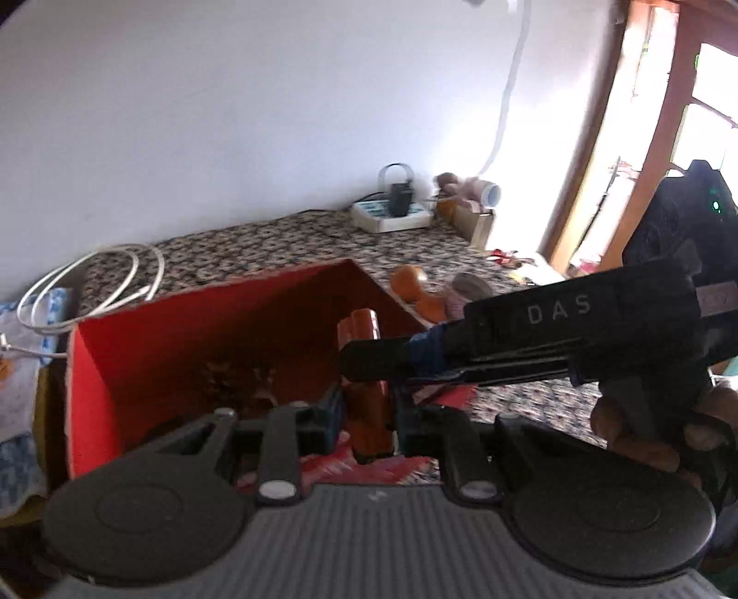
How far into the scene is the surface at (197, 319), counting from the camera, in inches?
11.1 in
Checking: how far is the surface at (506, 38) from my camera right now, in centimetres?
67.1 cm
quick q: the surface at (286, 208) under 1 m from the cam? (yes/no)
Yes
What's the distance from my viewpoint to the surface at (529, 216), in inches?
47.7 in
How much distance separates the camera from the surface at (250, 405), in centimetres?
31.4 cm
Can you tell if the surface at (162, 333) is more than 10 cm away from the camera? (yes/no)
Yes
